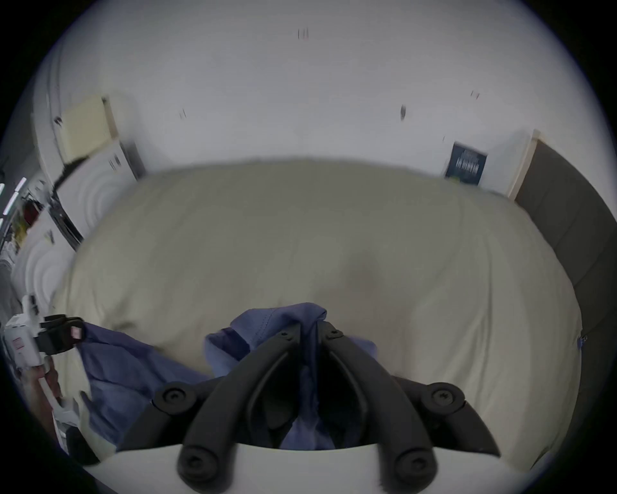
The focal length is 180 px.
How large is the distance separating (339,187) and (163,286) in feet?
1.54

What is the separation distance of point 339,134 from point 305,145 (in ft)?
0.48

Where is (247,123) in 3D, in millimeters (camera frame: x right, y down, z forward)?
(-256, -517, 625)

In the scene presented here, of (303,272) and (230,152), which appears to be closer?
(303,272)

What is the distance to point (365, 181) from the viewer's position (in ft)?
1.57

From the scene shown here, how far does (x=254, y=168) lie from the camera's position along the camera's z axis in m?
0.60

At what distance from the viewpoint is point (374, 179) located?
19.18 inches

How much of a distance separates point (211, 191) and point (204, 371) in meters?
0.51

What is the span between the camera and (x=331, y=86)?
46.5 centimetres

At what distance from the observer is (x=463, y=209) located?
369 millimetres

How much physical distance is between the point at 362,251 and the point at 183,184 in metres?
0.71

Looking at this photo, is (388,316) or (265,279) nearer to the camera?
(388,316)

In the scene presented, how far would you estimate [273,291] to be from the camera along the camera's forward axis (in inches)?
10.53

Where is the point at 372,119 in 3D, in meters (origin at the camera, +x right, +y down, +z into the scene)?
(0.229, -0.454, 0.521)

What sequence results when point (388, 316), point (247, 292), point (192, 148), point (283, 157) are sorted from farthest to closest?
1. point (192, 148)
2. point (283, 157)
3. point (247, 292)
4. point (388, 316)

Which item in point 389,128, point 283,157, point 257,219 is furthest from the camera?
point 283,157

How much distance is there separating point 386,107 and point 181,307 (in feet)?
2.60

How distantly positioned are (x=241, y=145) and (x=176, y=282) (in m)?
0.67

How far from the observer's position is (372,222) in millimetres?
356

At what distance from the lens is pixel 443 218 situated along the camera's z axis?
0.35 meters

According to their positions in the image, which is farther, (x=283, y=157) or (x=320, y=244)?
(x=283, y=157)

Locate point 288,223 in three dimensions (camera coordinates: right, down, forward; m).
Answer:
(-0.041, -0.049, 0.371)

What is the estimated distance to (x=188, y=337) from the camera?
21.6 centimetres
